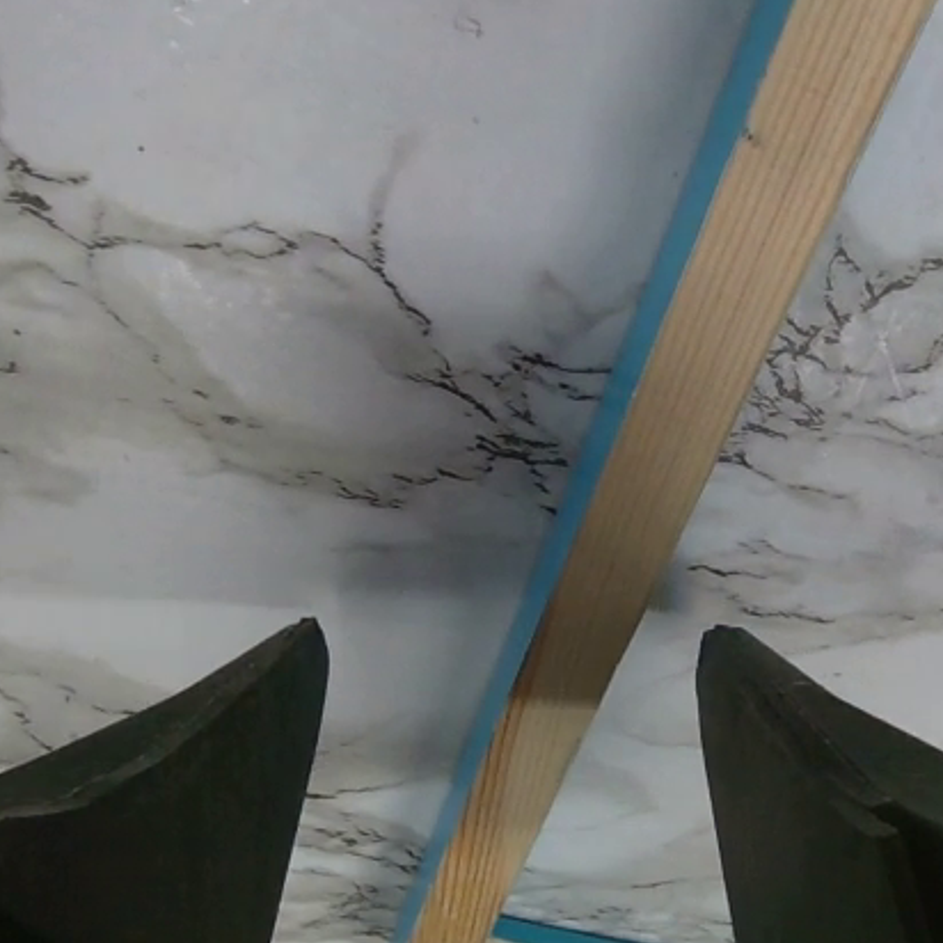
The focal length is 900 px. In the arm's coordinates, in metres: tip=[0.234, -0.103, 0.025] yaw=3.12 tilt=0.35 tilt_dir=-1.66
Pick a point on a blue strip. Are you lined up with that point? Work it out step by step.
Blue strip: at (761, 51)
Where the gripper would land: (517, 648)
Error right in the picture ≈ 0.031 m
Error up in the picture ≈ 0.089 m
Picture right, in the arm's axes = (cos(yaw), sin(yaw)) = (cos(3.12), sin(3.12)) = (-1.000, 0.022)
Picture up, in the arm's axes = (-sin(yaw), cos(yaw)) = (-0.022, -1.000)
Move = error right * picture right + error up * picture up = 0.031 * (-1.000, 0.022) + 0.089 * (-0.022, -1.000) = (-0.033, -0.088) m
Goal = tip + move = (0.234, -0.103) + (-0.033, -0.088) = (0.201, -0.191) m
Length of the move = sqrt((-0.033)^2 + (-0.088)^2) = 0.094 m
Lined up (within 0.02 m)? 0.094 >= 0.02, so no
